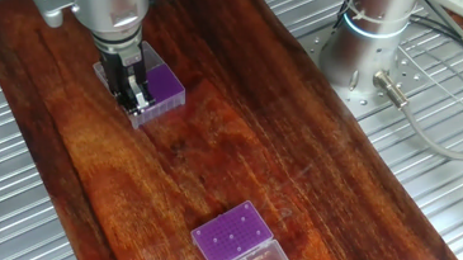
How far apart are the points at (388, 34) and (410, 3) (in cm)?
7.4
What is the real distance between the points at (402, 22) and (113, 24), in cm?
57.5
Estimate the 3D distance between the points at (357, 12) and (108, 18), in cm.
51.9
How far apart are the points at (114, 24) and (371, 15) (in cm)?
51.3
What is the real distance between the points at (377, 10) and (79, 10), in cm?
54.5
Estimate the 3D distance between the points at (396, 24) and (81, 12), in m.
0.594
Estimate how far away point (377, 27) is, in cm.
105.8
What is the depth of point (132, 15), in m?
0.731
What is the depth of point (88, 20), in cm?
73.1
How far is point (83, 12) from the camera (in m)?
0.720
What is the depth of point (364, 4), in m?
1.029
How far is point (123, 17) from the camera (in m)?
0.723
